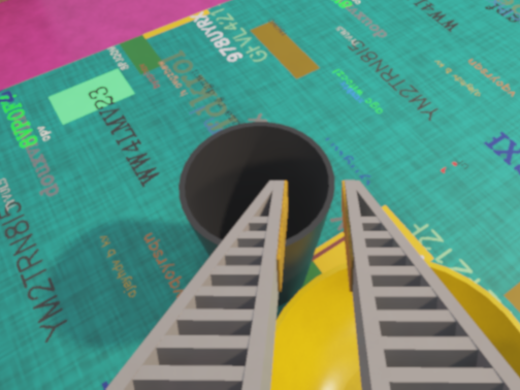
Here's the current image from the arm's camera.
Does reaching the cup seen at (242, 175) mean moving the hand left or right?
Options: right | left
left
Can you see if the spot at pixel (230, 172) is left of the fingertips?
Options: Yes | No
Yes
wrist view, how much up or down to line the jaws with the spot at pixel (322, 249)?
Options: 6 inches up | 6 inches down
6 inches down
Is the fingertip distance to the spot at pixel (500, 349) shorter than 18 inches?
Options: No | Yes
Yes
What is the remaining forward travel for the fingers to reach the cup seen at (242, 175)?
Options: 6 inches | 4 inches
6 inches
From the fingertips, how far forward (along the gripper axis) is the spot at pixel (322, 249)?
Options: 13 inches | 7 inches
7 inches
